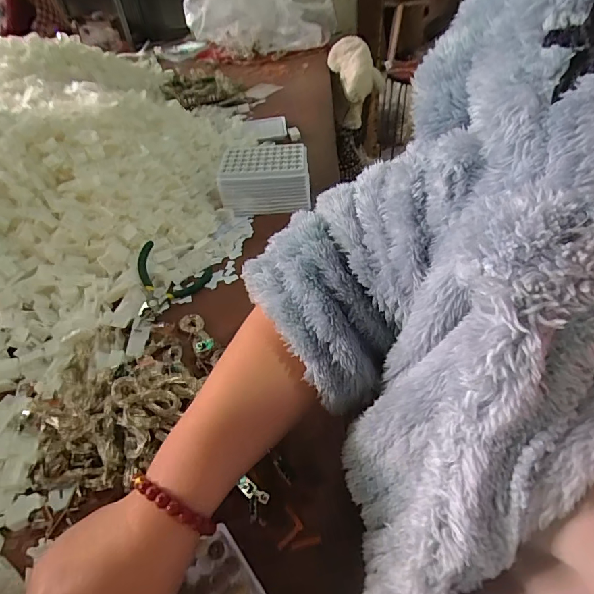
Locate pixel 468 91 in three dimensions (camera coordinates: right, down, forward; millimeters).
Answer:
(75, -90, 181)

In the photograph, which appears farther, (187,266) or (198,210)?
(198,210)

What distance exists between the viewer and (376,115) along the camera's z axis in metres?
2.389

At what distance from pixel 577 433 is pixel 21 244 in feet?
1.976

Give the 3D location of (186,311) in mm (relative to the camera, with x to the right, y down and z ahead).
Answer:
(-129, 17, 485)

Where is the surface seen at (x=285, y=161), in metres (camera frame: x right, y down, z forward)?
(-0.017, -0.202, 0.618)

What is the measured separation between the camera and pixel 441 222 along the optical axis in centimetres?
22.6

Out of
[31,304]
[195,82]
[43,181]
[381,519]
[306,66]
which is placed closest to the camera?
[381,519]

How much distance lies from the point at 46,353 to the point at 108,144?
31.3 centimetres

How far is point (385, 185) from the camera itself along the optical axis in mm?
263

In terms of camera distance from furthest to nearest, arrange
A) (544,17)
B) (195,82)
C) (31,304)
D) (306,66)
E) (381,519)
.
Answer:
(306,66), (195,82), (31,304), (381,519), (544,17)

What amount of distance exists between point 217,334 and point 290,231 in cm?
19.6

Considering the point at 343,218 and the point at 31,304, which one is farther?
the point at 31,304

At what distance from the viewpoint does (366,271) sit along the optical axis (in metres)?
0.261

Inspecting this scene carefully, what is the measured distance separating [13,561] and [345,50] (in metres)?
1.343

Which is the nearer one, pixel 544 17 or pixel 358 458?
pixel 544 17

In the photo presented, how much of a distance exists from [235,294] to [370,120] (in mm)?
2102

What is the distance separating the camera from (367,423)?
25.6 cm

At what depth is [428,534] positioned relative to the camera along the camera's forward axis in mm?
171

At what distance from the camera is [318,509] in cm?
31.6

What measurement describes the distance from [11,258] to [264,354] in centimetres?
41.7

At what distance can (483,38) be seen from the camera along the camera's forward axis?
0.178 metres

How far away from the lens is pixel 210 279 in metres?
0.526
